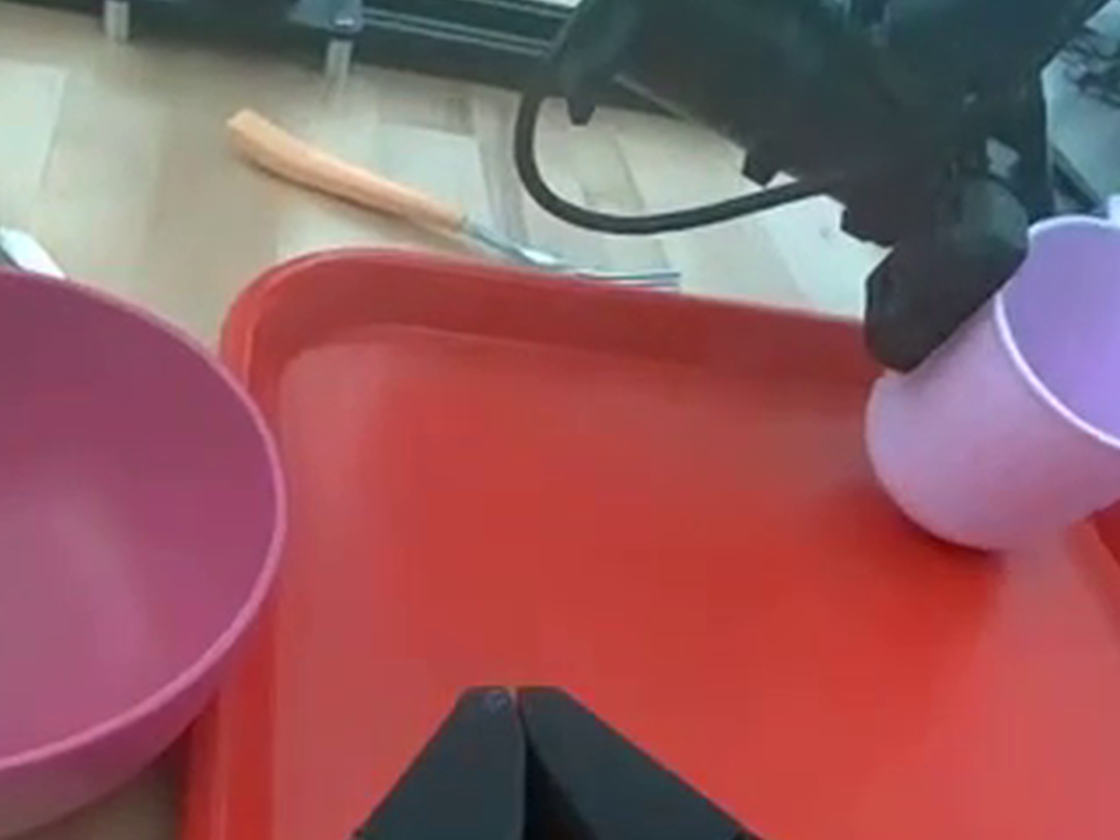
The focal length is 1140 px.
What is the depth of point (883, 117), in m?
0.375
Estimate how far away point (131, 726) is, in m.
0.213
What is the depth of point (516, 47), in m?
0.594
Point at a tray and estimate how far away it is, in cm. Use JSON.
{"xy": [1023, 736], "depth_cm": 35.7}
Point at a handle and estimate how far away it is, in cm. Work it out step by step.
Position in the image: (267, 145)
Endpoints: (230, 127), (448, 229)
Apparent span = sqrt((448 - 230)^2 + (229 - 127)^2) = 241 px
Actual span: about 10.4 cm
Distance = focal length * actual span / apparent span = 1140 * 10.4 / 241 = 49.2 cm
